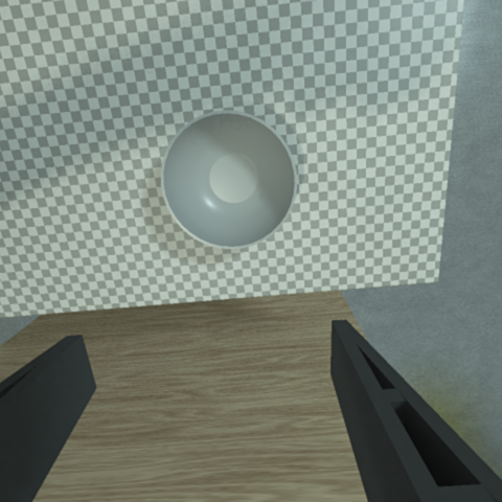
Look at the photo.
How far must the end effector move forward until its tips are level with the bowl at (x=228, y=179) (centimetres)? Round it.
35 centimetres more.
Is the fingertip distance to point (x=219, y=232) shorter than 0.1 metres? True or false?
false
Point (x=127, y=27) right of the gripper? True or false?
false
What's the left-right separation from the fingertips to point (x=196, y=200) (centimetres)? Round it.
6 centimetres left.
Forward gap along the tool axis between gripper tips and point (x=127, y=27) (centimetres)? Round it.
36 centimetres in the pointing direction.
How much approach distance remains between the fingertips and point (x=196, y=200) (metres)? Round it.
Close to 0.34 metres.
